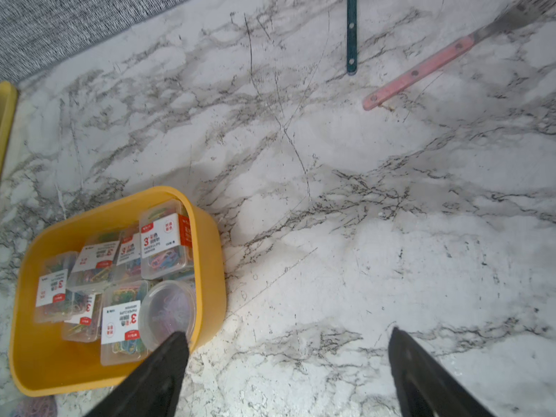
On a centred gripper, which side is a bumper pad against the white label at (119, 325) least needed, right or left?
Right
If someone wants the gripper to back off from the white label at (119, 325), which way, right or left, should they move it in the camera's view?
Right
